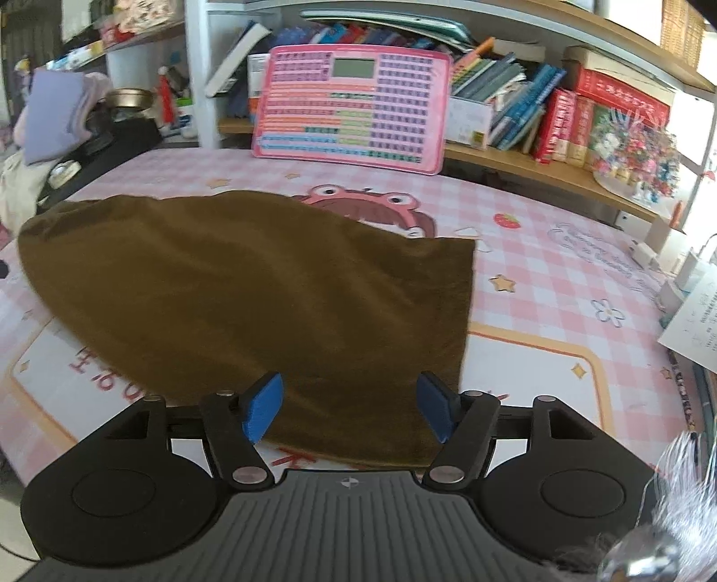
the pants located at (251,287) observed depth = 25.4 cm.
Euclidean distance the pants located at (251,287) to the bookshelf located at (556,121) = 54.3 cm.
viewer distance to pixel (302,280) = 25.9 cm.
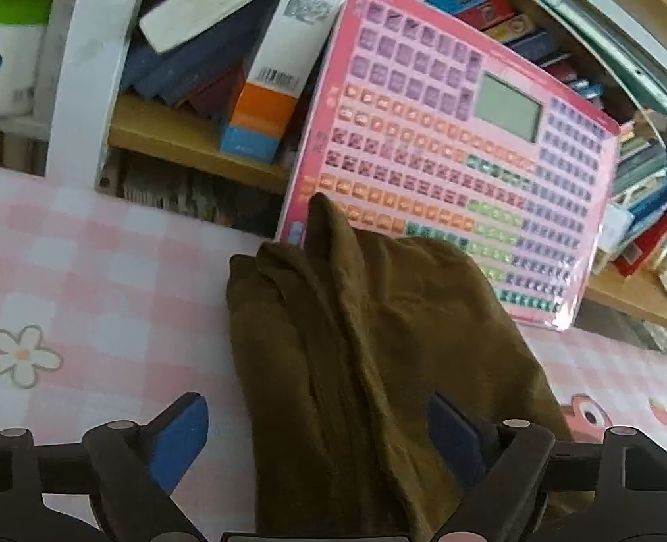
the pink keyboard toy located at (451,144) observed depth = 35.2 cm.
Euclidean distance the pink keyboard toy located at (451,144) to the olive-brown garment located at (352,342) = 20.9 cm.
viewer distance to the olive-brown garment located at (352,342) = 20.4 cm.
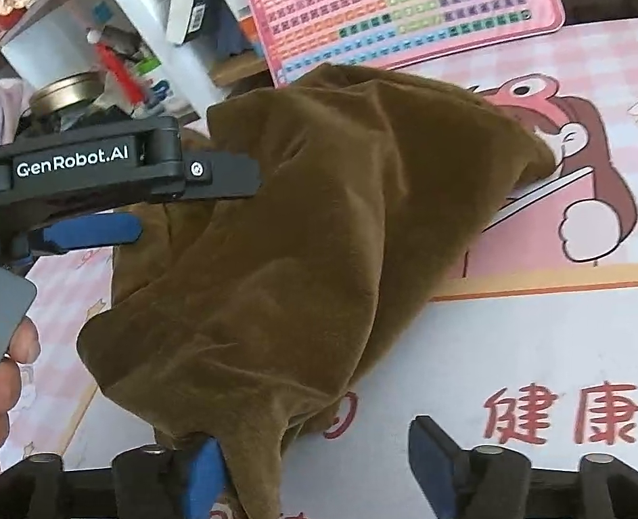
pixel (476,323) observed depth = 22.8 cm.
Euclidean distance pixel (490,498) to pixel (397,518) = 12.3 cm.
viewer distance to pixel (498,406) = 19.2 cm.
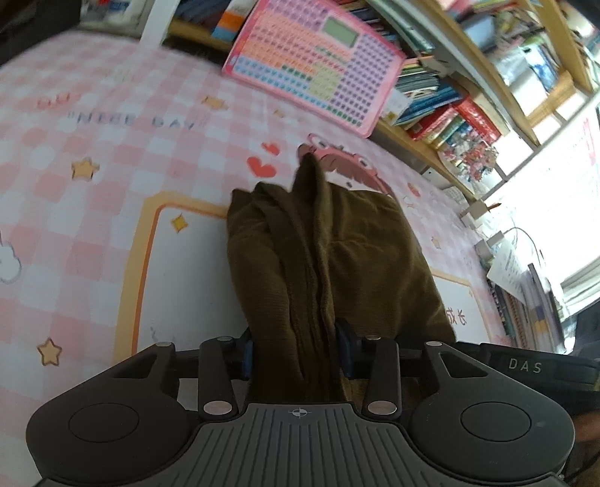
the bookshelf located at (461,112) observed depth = 60.1 cm.
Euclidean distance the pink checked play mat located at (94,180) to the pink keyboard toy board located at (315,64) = 41.2 cm.
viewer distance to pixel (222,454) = 4.5 cm.
